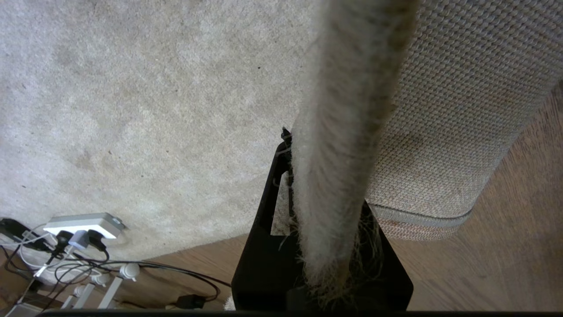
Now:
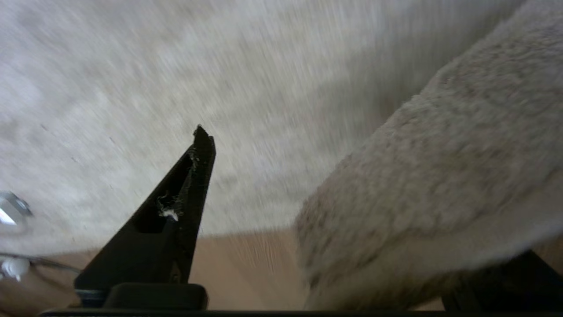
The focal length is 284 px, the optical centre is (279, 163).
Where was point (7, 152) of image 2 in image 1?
[91, 180]
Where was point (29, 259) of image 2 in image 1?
[137, 263]
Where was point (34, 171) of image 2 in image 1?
[115, 191]
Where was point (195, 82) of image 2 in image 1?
[226, 75]
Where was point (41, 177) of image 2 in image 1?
[123, 196]
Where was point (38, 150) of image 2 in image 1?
[113, 173]
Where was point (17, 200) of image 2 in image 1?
[113, 218]
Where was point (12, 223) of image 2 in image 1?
[113, 237]
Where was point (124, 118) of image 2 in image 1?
[171, 128]
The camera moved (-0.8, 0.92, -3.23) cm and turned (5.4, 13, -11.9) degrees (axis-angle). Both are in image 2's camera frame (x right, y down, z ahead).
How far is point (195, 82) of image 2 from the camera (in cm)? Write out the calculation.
Match in image 1: (226, 75)
Lens distortion: small
Without the rotation = (226, 75) rotated by (-5.4, -13, 11.9) degrees = (176, 83)
Parallax in x = 176 − 195 = -19 px
Pixels from centre = 176 − 279 = -103 px
Depth = (focal length × move right − pixels from centre × move ahead) / parallax = (284 × (-0.8) − (-103) × (-3.23)) / (-19) = (-227.2 − 332.69) / (-19) = -559.89 / (-19) = 29.5 cm
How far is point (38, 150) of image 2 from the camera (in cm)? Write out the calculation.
Match in image 1: (113, 173)
Lens distortion: small
Without the rotation = (113, 173) rotated by (-5.4, -13, 11.9) degrees = (10, 156)
Parallax in x = 10 − 38 = -28 px
Pixels from centre = 10 − 279 = -269 px
Depth = (focal length × move right − pixels from centre × move ahead) / parallax = (284 × (-0.8) − (-269) × (-3.23)) / (-28) = (-227.2 − 868.87) / (-28) = -1096.07 / (-28) = 39.1 cm
